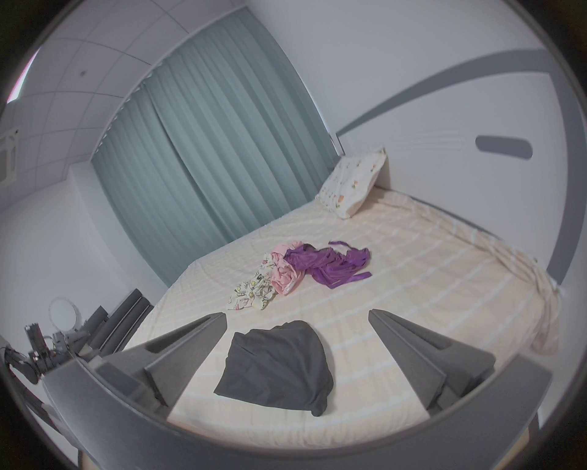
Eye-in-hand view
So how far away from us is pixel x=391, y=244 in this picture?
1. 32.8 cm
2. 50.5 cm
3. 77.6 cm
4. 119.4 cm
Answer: 2
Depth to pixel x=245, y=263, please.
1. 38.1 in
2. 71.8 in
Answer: 1
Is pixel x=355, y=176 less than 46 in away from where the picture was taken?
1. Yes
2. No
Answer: 1
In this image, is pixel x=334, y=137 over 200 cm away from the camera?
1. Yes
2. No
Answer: 2
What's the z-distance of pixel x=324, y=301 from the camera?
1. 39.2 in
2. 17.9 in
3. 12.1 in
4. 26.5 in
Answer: 2
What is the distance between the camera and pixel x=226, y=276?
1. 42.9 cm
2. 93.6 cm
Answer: 2
